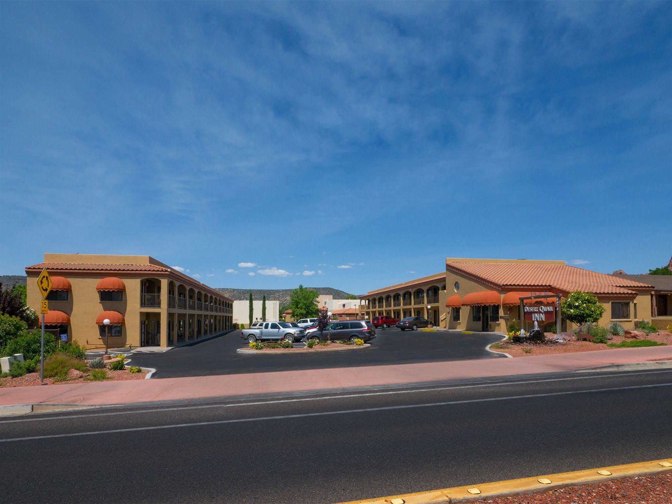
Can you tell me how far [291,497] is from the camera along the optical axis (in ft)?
16.3

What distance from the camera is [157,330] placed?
38.0 m

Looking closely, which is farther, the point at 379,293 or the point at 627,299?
the point at 379,293

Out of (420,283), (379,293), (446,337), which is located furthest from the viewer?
(379,293)

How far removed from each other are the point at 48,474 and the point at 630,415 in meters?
8.95

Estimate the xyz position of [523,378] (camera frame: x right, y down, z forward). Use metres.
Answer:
(5.32, 3.59, 13.51)

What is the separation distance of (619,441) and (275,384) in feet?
29.3

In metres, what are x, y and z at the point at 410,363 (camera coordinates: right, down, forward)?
(2.83, 4.21, 17.95)

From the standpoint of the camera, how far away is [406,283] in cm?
6675

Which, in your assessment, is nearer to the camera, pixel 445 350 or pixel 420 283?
pixel 445 350

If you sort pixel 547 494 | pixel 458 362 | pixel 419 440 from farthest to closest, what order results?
pixel 458 362 → pixel 419 440 → pixel 547 494

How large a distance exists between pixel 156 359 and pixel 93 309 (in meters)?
13.2

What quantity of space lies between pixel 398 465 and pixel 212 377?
10.6 m

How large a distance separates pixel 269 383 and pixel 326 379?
167 centimetres

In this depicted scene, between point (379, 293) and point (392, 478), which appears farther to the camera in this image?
point (379, 293)

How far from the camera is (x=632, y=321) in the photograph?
37.9m

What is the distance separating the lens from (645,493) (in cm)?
448

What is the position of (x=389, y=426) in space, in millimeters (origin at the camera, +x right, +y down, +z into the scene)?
(890, 2892, 7879)

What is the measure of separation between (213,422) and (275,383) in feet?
15.6

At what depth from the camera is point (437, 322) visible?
187 ft

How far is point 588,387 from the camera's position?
11500 millimetres

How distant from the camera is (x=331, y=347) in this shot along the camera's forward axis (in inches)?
1046

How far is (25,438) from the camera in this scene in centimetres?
799
